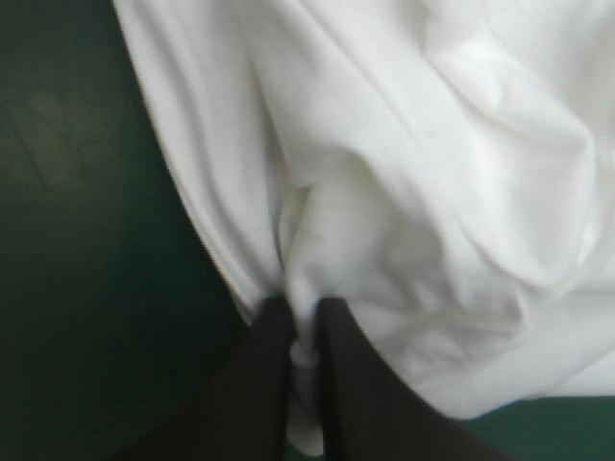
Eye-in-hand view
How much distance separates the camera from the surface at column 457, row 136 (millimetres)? 99
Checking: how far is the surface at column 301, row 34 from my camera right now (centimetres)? 8.9
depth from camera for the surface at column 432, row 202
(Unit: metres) 0.097
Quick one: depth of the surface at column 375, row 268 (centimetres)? 10.8
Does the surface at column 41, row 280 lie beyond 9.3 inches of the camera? Nope.
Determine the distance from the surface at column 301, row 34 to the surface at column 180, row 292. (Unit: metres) 0.066
